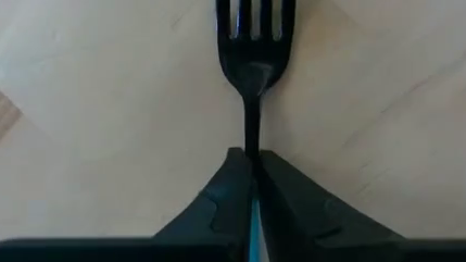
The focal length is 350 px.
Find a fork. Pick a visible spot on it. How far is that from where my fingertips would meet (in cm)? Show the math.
Where the fingertips would meet: at (255, 165), depth ≈ 11.0 cm
Fork: at (254, 52), depth ≈ 9.5 cm
Forward = object depth - fingertip depth = 9.5 - 11.0 = -1.5 cm
Right of the fingertips ≈ -0.1 cm
Down from the fingertips ≈ -3.3 cm
Straight-line distance = √(forward² + right² + down²) = √((-1.5)² + (-0.1)² + (-3.3)²) = 3.6 cm
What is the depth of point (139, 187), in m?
0.111
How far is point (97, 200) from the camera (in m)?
0.115
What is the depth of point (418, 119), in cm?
9.2
